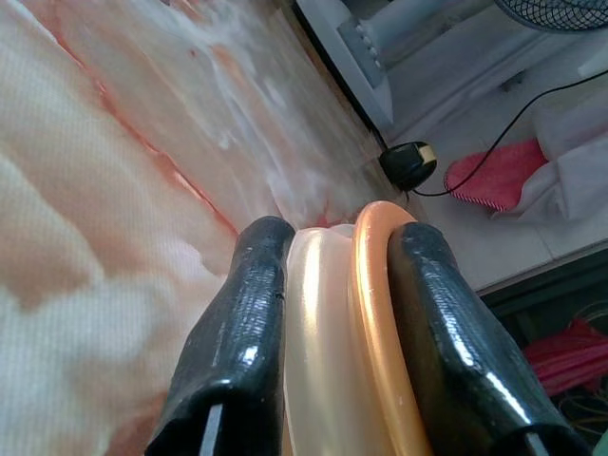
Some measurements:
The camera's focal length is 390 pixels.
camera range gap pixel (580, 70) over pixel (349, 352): 64.9 cm
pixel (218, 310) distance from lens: 6.9 cm
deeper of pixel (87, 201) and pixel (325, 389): pixel (87, 201)
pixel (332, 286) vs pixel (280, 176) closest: pixel (332, 286)
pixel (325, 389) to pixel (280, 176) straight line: 17.4 cm
